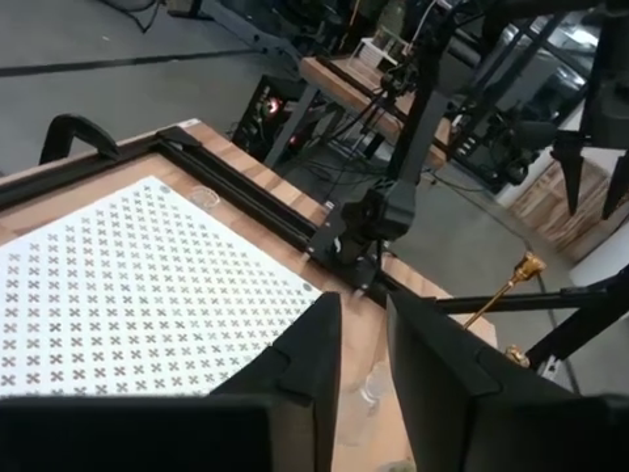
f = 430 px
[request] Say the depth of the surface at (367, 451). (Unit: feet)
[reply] Around 1.7 feet
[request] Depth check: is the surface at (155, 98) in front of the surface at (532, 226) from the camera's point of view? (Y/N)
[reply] Y
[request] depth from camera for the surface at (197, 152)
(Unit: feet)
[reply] Around 2.5 feet
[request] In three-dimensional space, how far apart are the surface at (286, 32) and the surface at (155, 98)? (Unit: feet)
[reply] Around 8.7 feet
